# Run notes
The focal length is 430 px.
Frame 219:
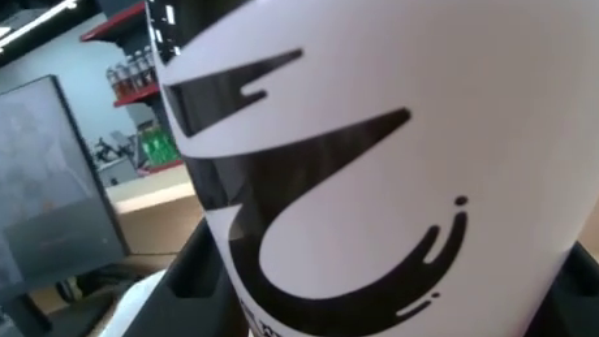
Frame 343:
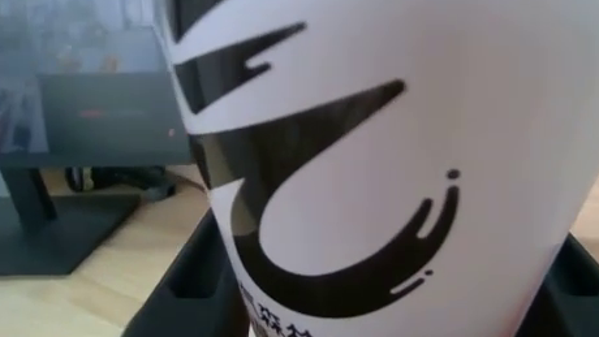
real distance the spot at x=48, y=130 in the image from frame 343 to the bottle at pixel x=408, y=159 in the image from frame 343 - 54.5 cm.
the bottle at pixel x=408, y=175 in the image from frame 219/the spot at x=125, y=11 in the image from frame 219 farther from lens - The spot at x=125, y=11 in the image from frame 219.
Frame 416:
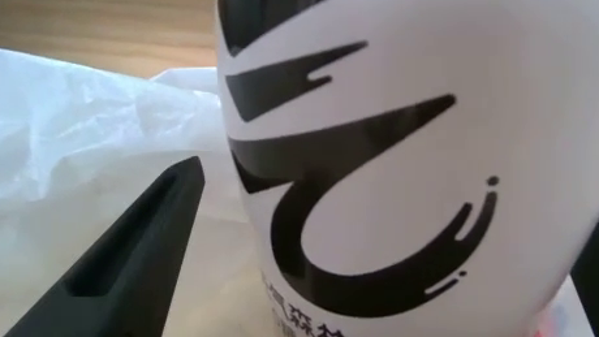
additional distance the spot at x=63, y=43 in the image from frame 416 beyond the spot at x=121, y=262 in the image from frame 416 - 29.9 cm.
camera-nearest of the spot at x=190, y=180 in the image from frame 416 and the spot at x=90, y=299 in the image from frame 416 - The spot at x=90, y=299 in the image from frame 416.
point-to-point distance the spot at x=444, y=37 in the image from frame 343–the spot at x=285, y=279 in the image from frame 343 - 4.1 cm.
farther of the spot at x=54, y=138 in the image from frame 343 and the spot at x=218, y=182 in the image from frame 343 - The spot at x=54, y=138 in the image from frame 343.
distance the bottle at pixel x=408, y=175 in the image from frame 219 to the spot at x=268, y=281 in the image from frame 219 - 2.9 cm.
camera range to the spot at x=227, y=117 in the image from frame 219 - 5.7 cm.
